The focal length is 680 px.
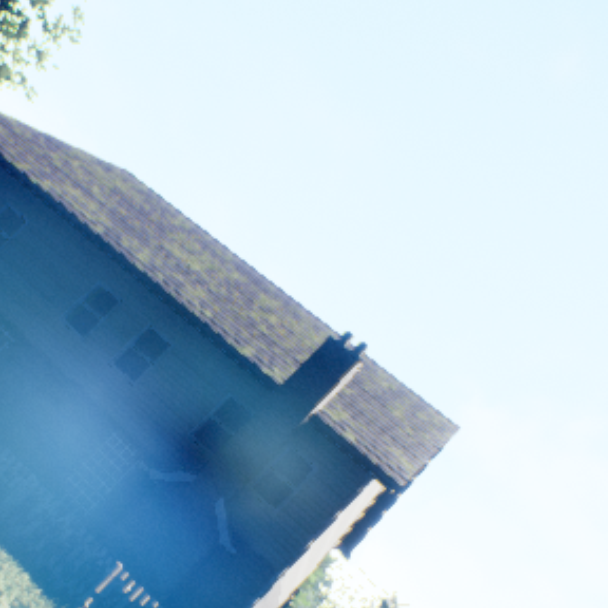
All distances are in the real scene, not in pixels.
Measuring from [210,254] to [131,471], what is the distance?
31.3 ft

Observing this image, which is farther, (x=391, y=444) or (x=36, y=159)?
(x=36, y=159)

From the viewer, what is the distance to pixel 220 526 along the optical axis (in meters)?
14.8

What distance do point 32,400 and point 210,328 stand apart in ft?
16.7

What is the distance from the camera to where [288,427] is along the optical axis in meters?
16.2

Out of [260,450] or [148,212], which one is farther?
[148,212]

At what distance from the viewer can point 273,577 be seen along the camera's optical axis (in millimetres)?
14886

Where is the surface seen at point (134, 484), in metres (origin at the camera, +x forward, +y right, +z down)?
(15.91, -4.24, 4.45)

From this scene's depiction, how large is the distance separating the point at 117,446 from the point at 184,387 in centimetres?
233

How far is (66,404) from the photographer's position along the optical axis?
55.3 feet

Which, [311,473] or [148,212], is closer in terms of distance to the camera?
[311,473]

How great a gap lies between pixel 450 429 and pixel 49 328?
496 inches

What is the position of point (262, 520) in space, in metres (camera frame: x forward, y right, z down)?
(15.65, -0.99, 5.19)

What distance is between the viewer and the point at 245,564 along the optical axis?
49.6 ft

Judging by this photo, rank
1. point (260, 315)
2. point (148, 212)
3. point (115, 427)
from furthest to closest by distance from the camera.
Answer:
point (148, 212) > point (260, 315) > point (115, 427)

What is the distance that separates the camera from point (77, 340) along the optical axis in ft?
58.4

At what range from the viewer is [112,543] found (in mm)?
14597

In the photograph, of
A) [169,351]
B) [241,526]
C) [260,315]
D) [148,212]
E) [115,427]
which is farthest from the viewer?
[148,212]

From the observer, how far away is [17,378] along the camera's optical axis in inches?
676

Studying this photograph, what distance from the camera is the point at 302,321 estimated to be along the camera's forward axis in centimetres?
2292

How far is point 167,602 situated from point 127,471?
3.41 metres

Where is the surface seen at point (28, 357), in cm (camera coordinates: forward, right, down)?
(1749, -748, 140)

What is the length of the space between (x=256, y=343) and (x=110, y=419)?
4.54m
